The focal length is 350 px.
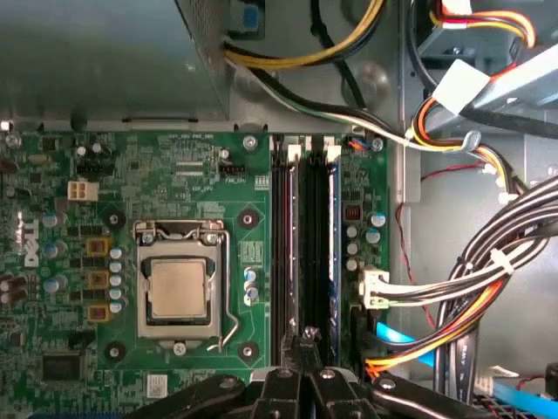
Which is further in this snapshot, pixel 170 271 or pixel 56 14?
pixel 170 271

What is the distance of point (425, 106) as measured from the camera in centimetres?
17.0

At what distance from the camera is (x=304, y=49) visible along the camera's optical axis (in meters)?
0.209

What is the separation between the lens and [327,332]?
189 millimetres

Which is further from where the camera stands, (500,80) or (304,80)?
(304,80)

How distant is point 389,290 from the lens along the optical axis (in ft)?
0.550

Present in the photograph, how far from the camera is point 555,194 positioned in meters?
0.138

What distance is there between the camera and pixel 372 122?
192 mm

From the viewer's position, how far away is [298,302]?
0.627ft

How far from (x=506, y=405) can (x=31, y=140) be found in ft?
0.930

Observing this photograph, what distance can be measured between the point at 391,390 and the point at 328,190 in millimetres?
112

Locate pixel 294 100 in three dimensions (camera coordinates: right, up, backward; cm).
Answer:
(0.9, 6.2, -19.0)

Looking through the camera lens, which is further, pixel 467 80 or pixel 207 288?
pixel 207 288

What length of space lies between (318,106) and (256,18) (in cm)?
6.8

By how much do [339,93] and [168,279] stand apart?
0.485ft

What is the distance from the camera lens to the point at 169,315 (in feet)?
0.624

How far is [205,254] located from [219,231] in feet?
0.048

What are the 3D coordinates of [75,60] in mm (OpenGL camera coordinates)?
(-73, 55, -124)

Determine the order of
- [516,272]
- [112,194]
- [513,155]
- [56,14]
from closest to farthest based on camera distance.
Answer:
[56,14], [513,155], [112,194], [516,272]

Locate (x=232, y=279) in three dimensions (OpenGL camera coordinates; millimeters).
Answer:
(-26, -37, -196)

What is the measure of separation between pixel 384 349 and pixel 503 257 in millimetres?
70

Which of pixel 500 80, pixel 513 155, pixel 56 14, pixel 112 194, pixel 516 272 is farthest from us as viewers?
pixel 516 272

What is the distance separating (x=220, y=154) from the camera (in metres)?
0.191
